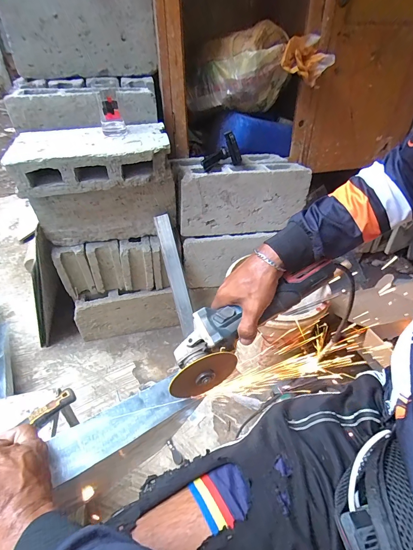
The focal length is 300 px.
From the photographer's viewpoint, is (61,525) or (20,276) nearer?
(61,525)

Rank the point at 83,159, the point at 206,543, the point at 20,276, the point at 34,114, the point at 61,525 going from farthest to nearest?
the point at 20,276, the point at 34,114, the point at 83,159, the point at 206,543, the point at 61,525

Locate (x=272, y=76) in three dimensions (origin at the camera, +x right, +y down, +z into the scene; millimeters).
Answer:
(206, -619, 935)

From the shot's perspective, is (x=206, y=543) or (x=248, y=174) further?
(x=248, y=174)

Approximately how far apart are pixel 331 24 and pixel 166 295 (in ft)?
3.189

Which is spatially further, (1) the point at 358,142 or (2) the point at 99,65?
(1) the point at 358,142

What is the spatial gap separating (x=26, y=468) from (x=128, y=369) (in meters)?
0.769

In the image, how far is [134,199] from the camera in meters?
0.877

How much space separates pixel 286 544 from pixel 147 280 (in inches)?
31.55

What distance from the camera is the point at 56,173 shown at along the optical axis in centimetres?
72.6

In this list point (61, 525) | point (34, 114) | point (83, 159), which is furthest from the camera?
point (34, 114)

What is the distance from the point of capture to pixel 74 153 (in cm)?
71.2

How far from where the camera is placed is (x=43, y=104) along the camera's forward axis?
0.793 metres

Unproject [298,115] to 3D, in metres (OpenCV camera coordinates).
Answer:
(0.310, -0.541, 1.017)

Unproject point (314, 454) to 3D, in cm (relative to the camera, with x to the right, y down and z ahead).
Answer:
(12.1, 20.1, 33.3)

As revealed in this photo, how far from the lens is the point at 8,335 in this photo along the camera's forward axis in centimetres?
111.3

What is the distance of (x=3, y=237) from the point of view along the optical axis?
1.646m

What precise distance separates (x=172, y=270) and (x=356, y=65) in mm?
903

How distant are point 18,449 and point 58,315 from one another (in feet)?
3.337

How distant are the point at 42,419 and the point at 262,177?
80.6cm

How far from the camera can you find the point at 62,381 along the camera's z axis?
985mm

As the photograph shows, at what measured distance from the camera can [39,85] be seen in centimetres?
84.4

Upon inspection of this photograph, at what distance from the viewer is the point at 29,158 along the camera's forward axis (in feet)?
2.269
